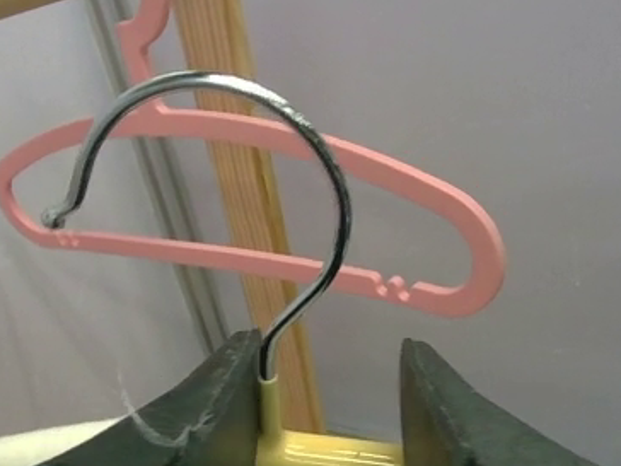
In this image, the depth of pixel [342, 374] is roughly 810 millimetres.
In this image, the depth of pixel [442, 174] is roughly 617 millimetres.
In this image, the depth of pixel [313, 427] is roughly 601 millimetres.
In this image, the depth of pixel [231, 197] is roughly 502 millimetres.
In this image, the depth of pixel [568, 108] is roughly 536 millimetres.
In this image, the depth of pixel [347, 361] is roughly 795 millimetres.
